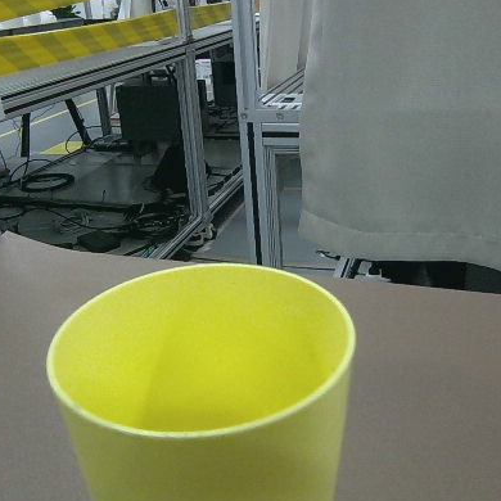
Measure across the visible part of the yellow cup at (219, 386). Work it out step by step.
Actual size: about 7.1 cm
Opposite edges: (52, 386), (347, 386)
Size in pixels = 347 - 52 = 295 px
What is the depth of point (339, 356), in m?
0.154
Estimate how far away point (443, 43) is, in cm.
81.3
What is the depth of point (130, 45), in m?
1.827
